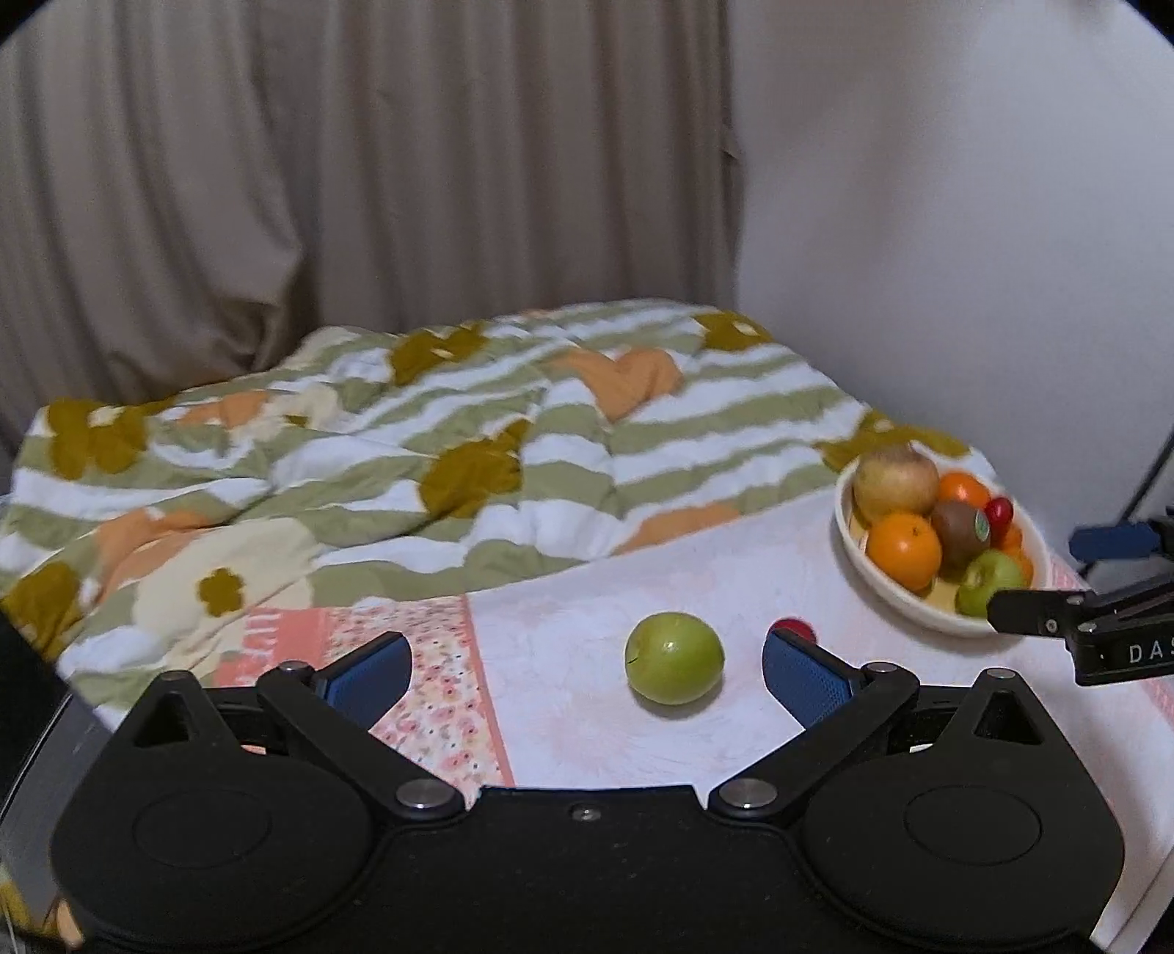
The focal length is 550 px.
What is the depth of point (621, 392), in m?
0.909
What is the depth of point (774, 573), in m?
0.380
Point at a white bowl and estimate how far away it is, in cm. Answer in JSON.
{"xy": [907, 604], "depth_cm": 31.4}
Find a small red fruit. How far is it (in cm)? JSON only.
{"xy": [1000, 511], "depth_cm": 33.9}
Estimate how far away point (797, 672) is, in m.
0.120
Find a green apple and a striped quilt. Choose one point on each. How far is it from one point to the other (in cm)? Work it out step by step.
Green apple: at (674, 657), depth ≈ 28.1 cm
Striped quilt: at (434, 461), depth ≈ 78.6 cm
Offset in the image plane ≈ 31.2 cm
Depth offset = 78.6 − 28.1 = 50.5 cm
Straight-line distance = √(offset in the image plane² + depth offset²) = √(31.2² + 50.5²) = 59.4 cm
